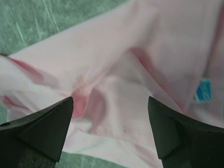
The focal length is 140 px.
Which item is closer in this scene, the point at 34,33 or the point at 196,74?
the point at 196,74

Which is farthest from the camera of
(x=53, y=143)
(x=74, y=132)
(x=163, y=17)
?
(x=74, y=132)

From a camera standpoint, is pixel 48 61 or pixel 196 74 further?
pixel 48 61

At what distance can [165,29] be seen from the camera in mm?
132

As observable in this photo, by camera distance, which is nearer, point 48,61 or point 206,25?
point 206,25

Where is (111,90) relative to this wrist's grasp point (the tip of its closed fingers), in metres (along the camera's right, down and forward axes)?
(0.000, -0.009, 0.043)

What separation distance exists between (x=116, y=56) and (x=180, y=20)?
78 mm

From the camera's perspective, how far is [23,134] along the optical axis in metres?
0.070

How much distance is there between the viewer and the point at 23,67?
0.301 m

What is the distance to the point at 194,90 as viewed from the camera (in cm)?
13.8

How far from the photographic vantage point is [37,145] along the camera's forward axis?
0.268 feet

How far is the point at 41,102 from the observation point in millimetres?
318

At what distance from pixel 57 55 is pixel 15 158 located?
0.185 m

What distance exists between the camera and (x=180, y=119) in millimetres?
85

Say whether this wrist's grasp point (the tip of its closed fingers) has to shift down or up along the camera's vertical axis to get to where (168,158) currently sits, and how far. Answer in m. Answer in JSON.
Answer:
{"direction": "down", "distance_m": 0.031}

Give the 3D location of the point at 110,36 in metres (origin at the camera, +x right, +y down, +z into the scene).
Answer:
(-0.006, -0.057, 0.165)

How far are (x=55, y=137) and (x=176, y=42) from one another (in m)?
0.135

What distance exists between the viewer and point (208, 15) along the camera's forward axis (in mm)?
112

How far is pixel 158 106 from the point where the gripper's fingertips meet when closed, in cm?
5.5

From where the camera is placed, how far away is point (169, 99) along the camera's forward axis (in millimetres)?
150

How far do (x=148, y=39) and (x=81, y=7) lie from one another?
0.096 m

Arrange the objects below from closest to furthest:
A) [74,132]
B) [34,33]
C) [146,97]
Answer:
[146,97], [34,33], [74,132]

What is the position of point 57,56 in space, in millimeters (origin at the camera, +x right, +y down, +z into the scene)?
(-96, -44, 229)

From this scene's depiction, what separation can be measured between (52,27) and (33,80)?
0.144 metres

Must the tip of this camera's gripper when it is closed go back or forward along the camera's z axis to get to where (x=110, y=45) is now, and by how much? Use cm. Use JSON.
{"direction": "forward", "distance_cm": 2.0}

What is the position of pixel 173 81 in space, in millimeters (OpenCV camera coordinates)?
(62, -2, 146)

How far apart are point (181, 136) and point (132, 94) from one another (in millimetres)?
105
